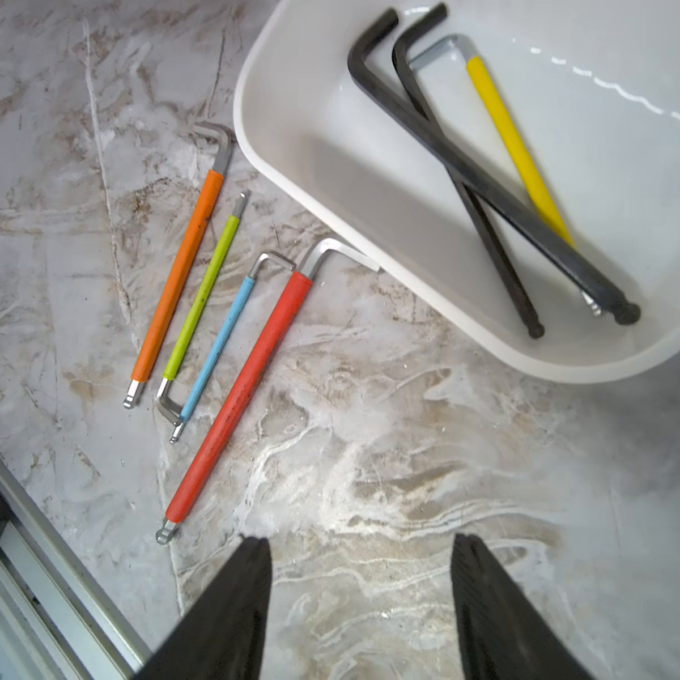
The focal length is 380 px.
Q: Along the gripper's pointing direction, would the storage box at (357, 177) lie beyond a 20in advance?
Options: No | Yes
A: No
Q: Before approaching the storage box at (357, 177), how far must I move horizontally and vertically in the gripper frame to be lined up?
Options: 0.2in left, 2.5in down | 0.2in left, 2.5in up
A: 0.2in left, 2.5in up
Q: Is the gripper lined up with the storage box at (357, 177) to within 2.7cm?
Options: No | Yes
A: No
